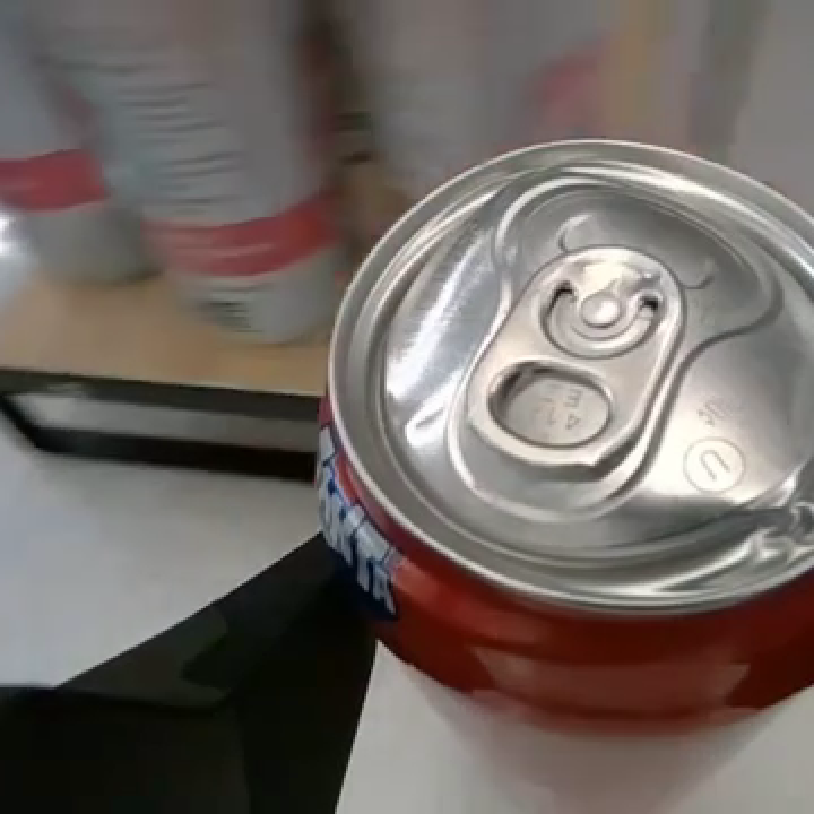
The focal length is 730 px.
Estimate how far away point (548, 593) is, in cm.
6.3
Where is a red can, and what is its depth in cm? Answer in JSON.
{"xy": [616, 494], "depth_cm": 6.9}
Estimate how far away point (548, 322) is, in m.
0.075
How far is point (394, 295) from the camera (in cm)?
7.8
